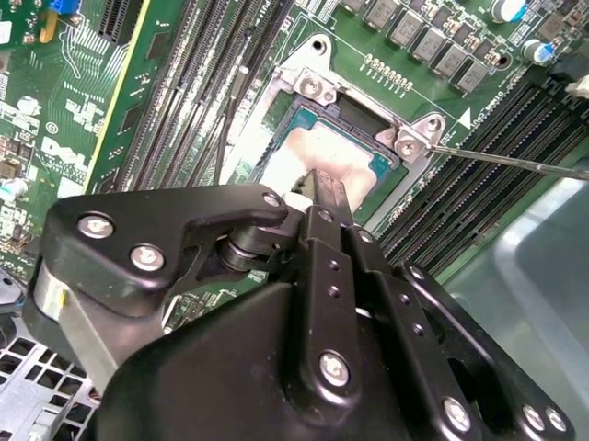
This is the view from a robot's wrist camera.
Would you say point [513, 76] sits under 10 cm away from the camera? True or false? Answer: false
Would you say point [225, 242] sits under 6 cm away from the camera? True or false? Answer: false
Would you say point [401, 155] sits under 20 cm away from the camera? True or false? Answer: true
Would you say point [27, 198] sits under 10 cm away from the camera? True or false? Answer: false
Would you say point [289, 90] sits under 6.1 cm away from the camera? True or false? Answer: false
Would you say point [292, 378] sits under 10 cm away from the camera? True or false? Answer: true
